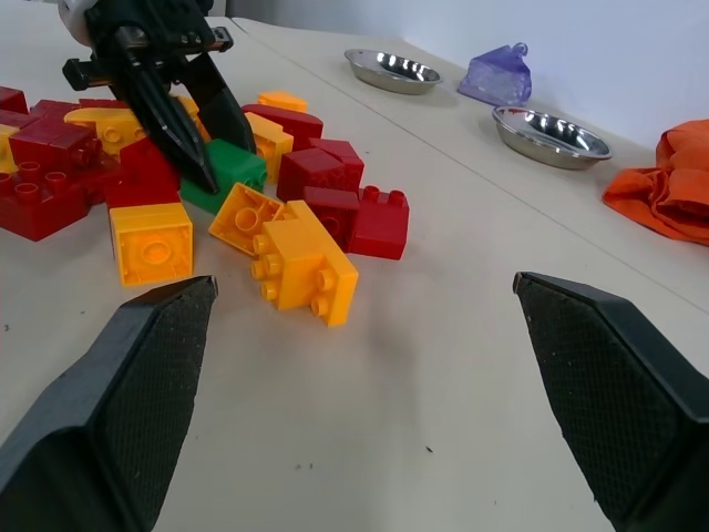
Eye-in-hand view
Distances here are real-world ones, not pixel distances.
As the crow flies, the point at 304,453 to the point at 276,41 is 64 centimeters.
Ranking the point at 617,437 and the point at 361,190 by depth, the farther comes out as the point at 361,190.
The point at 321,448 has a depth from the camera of 15 centimeters.
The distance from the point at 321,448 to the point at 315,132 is 24 centimeters.
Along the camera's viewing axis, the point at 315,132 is 33 centimeters out.
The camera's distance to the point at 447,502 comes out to 15 centimeters.
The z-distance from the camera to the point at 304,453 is 15 centimeters.
